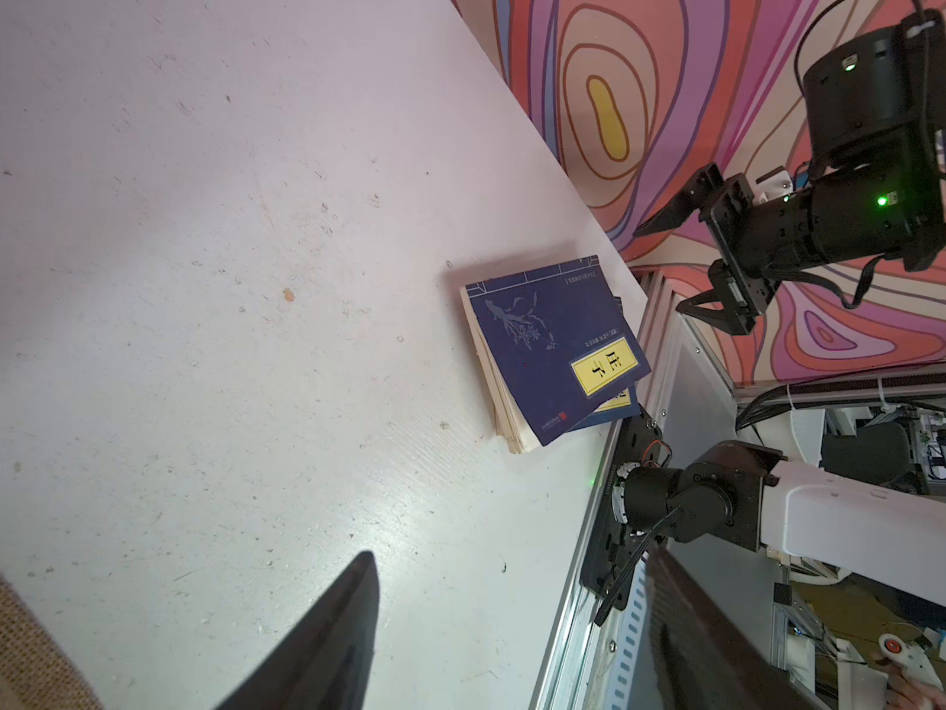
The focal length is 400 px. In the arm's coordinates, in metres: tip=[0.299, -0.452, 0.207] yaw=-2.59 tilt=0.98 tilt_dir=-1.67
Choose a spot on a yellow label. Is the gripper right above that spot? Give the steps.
Yellow label: pixel (599, 368)
Spot straight below the gripper: (293, 507)
Gap right in the picture ≈ 0.239 m
Gap up in the picture ≈ 0.103 m
Picture right, in the arm's axes = (cos(yaw), sin(yaw)) = (cos(-2.59), sin(-2.59)) = (-0.852, -0.524)
Picture up, in the arm's axes = (-sin(yaw), cos(yaw)) = (0.524, -0.852)
Move = gap right × picture right + gap up × picture up = 0.239 × (-0.852, -0.524) + 0.103 × (0.524, -0.852) = (-0.150, -0.213) m
New position = tip + move = (0.299, -0.452) + (-0.150, -0.213) = (0.149, -0.665) m
Distance to move = √((-0.150)² + (-0.213)²) = 0.261 m
Lined up (within 0.02 m)? 0.261 ≥ 0.02, so no
